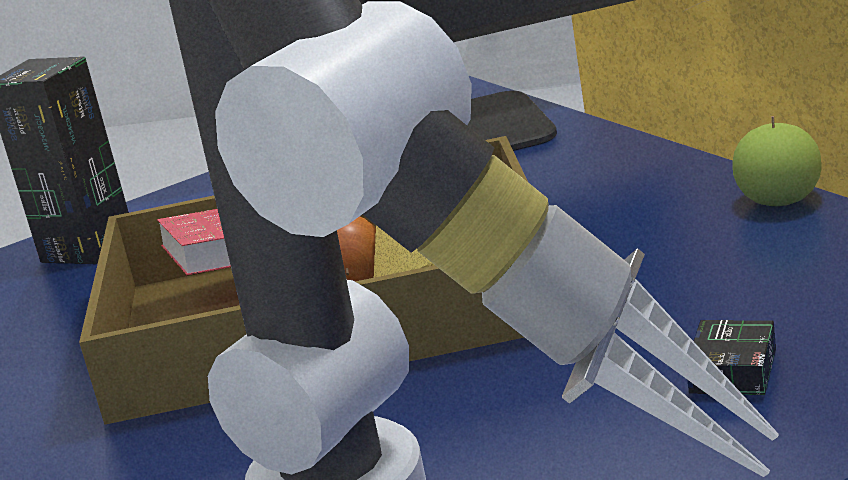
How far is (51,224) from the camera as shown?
1488 millimetres

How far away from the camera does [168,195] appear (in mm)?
1632

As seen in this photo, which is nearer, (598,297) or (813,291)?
(598,297)

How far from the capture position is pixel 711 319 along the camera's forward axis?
3.827 feet

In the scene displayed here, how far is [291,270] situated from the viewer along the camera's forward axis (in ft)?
2.993

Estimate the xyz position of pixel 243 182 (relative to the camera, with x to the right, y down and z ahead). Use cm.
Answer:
(-9.2, -2.9, 76.0)

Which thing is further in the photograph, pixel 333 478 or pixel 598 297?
pixel 333 478

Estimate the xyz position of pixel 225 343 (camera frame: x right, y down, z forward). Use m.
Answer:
(-0.156, 0.081, 1.167)

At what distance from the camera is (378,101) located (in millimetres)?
721

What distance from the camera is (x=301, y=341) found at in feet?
3.062

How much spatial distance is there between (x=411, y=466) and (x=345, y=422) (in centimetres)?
6.8

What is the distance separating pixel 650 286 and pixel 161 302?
45.1 centimetres

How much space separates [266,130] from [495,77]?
2.182 metres

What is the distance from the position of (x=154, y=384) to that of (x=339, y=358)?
0.931 ft

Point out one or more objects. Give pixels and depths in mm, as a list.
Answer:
- box (60,157): 1444 mm

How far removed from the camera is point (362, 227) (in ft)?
4.225

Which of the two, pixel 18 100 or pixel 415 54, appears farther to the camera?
pixel 18 100

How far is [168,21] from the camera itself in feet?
14.452
